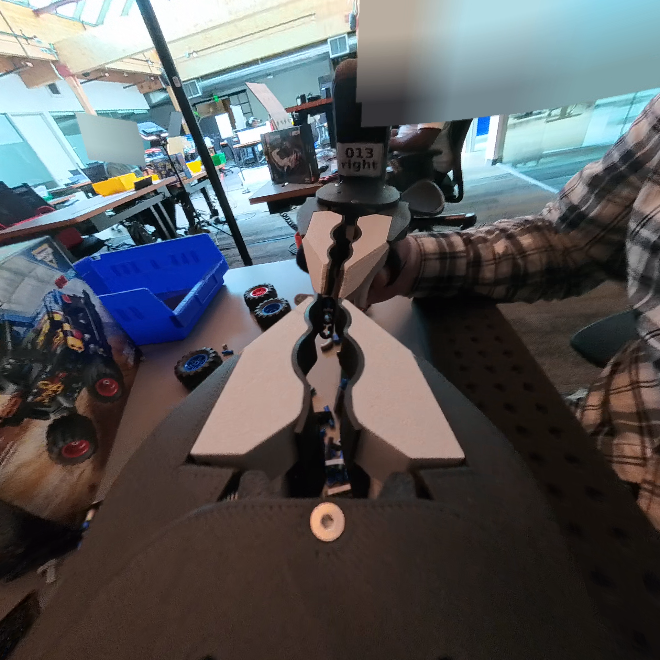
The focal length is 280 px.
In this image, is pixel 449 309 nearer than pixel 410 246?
No

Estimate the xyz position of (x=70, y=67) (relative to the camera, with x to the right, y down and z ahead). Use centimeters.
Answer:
(-453.9, -460.5, 485.3)

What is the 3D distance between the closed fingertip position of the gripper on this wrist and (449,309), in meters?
0.246

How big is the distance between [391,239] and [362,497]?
0.641 feet

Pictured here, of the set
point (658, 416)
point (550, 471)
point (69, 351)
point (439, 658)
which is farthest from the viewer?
point (69, 351)

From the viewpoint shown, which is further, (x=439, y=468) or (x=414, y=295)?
(x=414, y=295)

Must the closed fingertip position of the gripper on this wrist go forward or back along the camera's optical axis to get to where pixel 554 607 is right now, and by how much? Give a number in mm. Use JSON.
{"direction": "back", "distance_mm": 112}

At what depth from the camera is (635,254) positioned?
23.4 centimetres

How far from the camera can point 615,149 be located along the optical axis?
276 millimetres

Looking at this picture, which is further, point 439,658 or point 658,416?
point 658,416

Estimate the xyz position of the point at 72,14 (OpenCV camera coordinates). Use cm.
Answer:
(-430.2, -526.0, 462.3)

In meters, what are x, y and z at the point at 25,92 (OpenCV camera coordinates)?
(-5.310, -4.140, 4.830)

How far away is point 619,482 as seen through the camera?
0.179 m

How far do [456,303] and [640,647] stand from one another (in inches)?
11.48

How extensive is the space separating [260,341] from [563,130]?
4763mm

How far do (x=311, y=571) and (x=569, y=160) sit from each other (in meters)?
4.411

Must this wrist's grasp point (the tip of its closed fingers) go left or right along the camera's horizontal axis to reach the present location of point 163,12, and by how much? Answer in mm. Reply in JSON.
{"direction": "left", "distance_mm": 2512}

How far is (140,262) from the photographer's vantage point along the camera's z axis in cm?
56.9

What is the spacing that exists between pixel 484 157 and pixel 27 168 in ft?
24.182

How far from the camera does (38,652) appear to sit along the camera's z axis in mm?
39

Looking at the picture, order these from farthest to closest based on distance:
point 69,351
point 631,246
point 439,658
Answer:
point 69,351 > point 631,246 > point 439,658

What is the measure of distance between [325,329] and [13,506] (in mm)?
260

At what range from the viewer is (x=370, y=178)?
10.01 inches

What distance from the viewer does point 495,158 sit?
346.8cm

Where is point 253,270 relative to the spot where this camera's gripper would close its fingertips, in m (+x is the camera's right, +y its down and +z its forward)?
(-0.170, -0.116, 0.460)

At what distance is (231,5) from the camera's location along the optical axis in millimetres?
4403

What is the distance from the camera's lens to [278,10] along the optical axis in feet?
15.149
